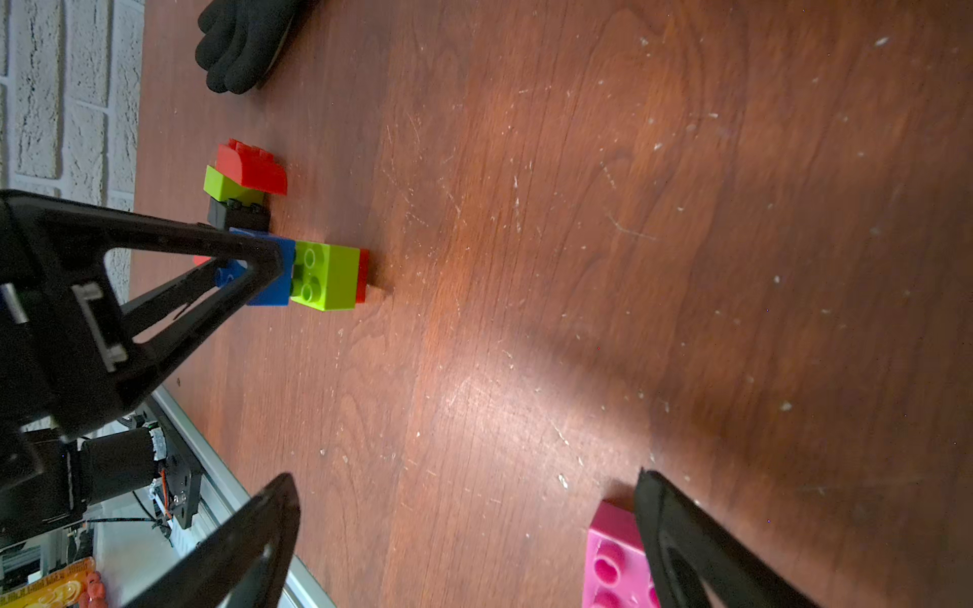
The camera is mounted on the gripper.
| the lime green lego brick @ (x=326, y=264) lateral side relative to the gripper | left |
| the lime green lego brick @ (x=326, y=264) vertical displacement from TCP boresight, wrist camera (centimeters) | 2.5 up |
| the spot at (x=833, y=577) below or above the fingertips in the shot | below |
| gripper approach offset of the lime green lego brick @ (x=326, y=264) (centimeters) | 9.9 |
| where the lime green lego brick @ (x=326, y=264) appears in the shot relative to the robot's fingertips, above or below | above |
